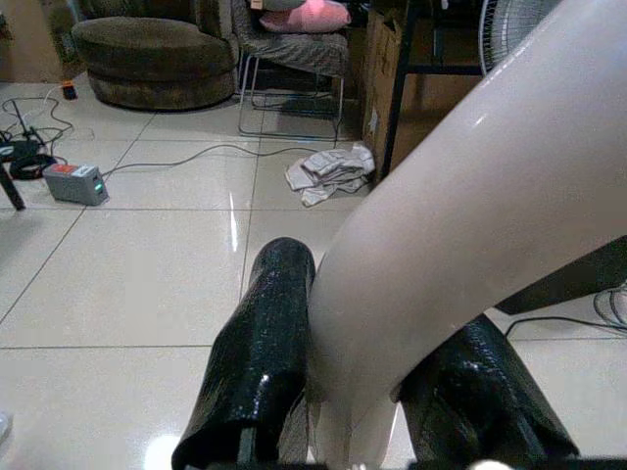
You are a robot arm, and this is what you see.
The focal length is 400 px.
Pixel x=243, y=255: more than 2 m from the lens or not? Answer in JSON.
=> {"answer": false}
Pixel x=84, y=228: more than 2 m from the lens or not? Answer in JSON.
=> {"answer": false}
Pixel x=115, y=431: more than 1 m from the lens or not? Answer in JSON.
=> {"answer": false}
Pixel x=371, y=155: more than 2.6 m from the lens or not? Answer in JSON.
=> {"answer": false}
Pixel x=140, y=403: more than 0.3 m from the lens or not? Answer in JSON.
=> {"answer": true}
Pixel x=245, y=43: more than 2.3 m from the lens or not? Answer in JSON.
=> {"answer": false}
